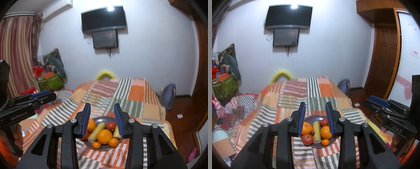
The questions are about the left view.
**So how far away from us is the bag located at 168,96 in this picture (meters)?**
It's roughly 0.962 meters from the lens.

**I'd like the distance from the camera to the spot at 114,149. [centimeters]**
The depth is 23.6 centimeters.

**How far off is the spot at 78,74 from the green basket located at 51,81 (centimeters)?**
Best guess: 55.7 centimeters.

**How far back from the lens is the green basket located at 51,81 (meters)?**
1.339 meters from the camera.

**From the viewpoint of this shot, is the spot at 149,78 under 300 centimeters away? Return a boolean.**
true

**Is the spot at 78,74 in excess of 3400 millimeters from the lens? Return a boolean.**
false

